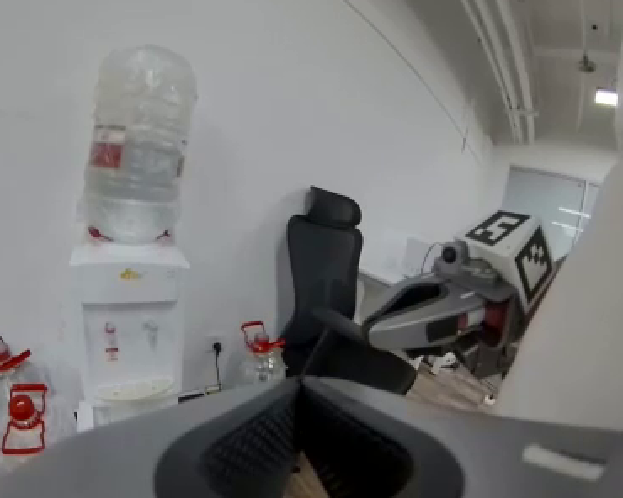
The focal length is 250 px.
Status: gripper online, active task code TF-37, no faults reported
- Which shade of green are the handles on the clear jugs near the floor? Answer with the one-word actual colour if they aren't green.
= Red
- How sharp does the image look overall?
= Slightly soft and blurry
- Is the spot at pixel 489,310 in excess of 100mm from the lens? Return a boolean.
= True
- what depth is the dispenser located at 130,335 at
In millimetres, please.
= 570
- The dispenser located at 130,335 to the spot at pixel 497,164, how far in millimetres?
= 4484
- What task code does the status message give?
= The active task code is TF-37.
- the depth at the spot at pixel 497,95 in millimetres?
= 2660
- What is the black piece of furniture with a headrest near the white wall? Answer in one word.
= Chair
